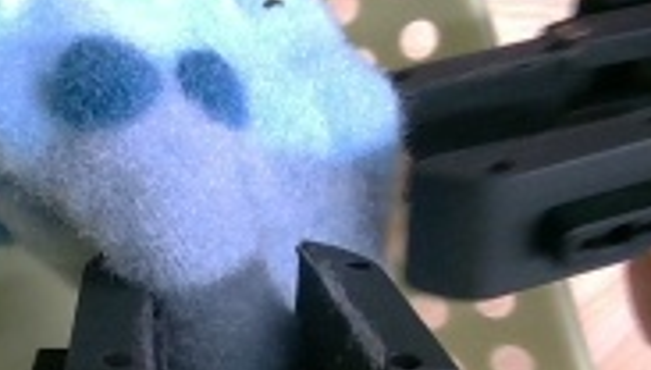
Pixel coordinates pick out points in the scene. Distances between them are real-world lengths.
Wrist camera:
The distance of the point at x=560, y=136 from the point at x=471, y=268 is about 25 millimetres.
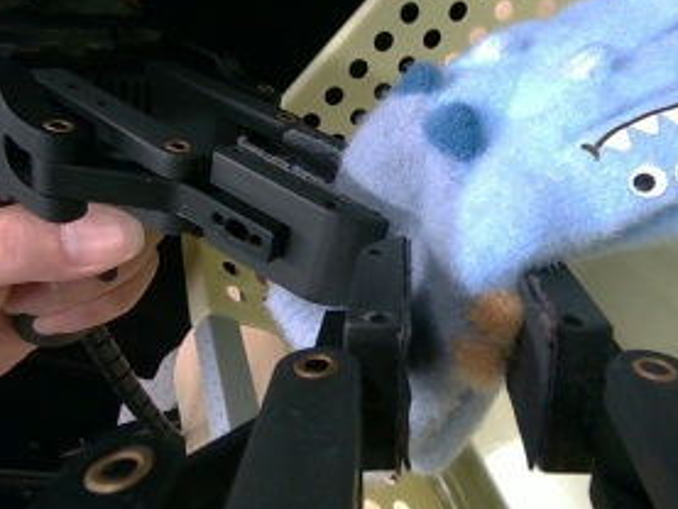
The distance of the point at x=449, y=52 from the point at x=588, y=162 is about 162 millimetres.
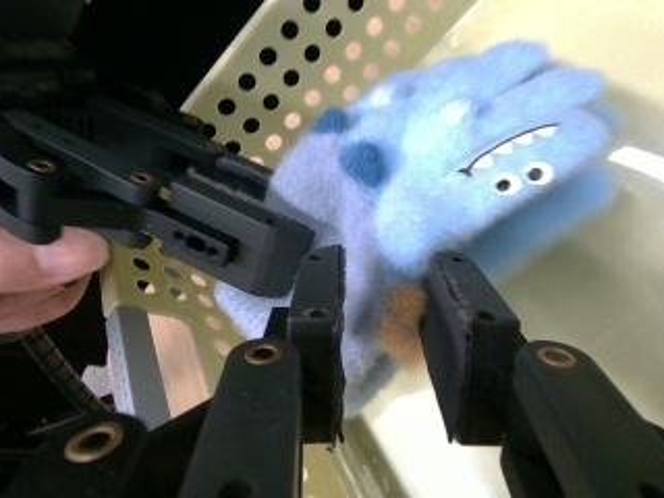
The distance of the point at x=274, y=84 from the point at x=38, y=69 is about 99 millimetres.
